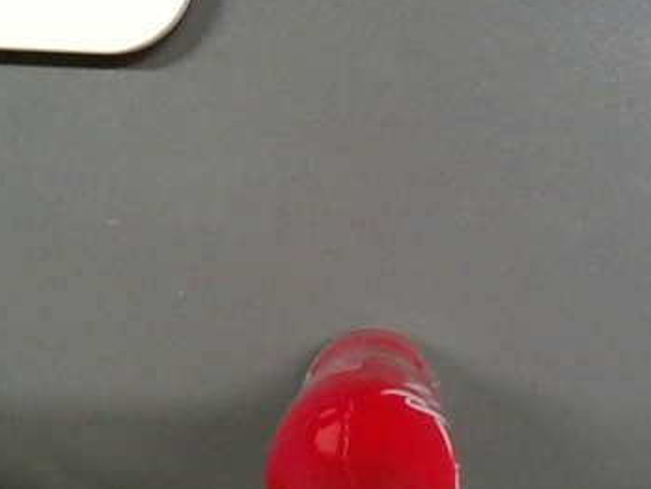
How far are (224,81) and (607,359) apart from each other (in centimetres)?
19.2

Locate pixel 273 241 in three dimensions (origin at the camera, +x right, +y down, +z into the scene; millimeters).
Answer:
(-21, -1, 298)

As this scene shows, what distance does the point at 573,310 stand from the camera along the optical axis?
11.27 inches

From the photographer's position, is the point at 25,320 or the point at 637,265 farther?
the point at 25,320

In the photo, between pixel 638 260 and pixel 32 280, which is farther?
pixel 32 280

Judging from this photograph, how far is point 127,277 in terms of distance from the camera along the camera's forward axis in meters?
0.305

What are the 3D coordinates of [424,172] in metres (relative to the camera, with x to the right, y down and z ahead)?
(0.040, -0.029, 0.291)

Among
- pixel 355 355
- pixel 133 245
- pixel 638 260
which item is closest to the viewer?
pixel 355 355

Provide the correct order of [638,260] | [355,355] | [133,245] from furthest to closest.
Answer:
[133,245]
[638,260]
[355,355]

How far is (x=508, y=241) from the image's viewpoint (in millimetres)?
288

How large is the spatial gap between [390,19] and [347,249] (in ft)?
0.304

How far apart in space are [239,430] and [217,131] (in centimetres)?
12.4

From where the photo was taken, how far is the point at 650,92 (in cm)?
28.0

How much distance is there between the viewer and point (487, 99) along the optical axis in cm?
28.7

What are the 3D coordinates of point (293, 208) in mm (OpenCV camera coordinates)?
(-12, -14, 297)

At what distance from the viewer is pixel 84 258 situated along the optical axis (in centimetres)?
30.7

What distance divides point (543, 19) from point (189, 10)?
14.1 centimetres

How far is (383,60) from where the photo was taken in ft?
0.953

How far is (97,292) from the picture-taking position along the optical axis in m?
0.307

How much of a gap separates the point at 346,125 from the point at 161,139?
7.5 cm

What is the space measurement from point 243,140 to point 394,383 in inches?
5.74

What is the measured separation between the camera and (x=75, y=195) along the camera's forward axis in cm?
30.6

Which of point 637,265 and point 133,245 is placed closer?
point 637,265
